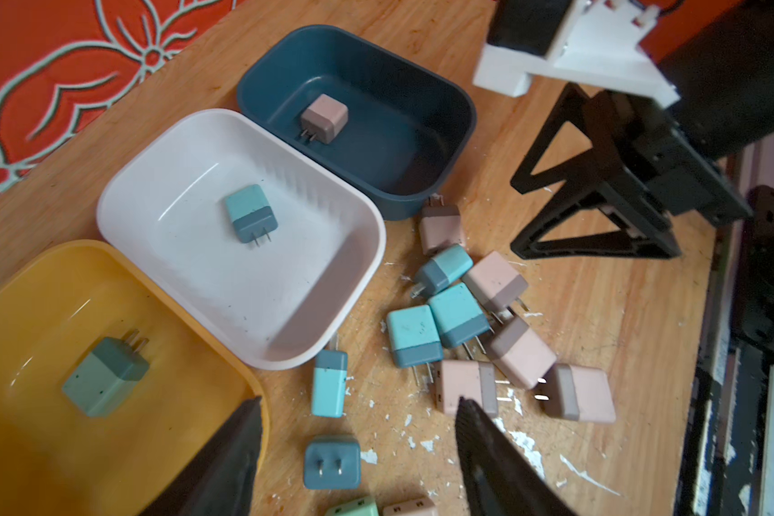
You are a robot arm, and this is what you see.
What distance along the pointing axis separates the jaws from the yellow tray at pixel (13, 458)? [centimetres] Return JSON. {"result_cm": 7.8}
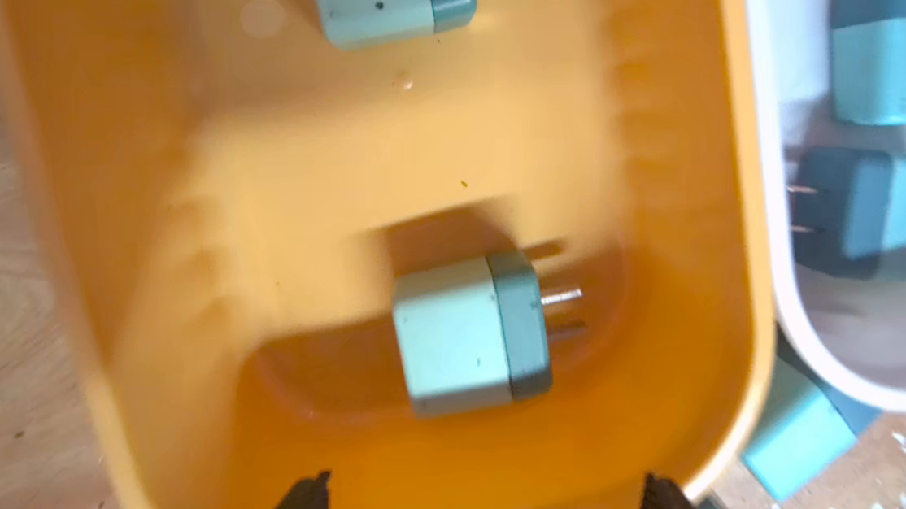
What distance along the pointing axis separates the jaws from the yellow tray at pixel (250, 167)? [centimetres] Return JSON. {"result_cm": 10.3}
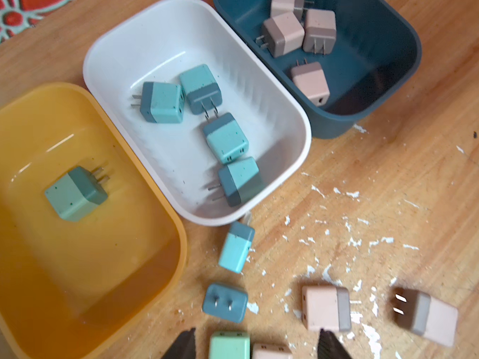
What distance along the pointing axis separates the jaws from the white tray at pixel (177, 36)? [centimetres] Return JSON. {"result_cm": 31.0}
